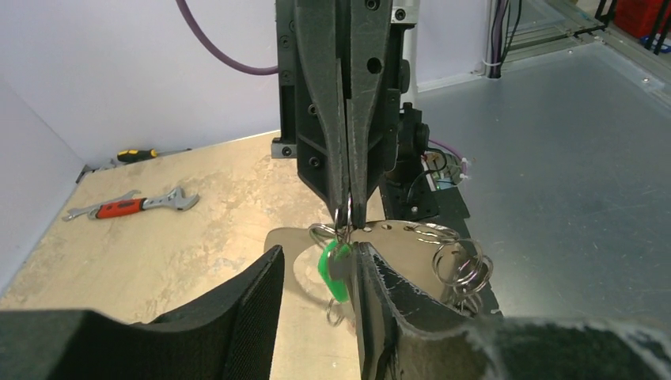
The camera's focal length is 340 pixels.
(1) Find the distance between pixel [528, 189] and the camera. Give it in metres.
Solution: It's about 0.518 m away.
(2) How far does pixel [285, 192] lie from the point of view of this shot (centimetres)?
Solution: Approximately 64.0 cm.
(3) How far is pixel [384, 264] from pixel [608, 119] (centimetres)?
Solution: Roughly 66.4 cm in a straight line.
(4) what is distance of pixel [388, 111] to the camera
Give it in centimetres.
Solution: I'd estimate 20.1 cm.
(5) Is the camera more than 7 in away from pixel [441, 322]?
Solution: no
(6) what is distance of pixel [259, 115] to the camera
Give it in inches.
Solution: I'd estimate 32.0 in.
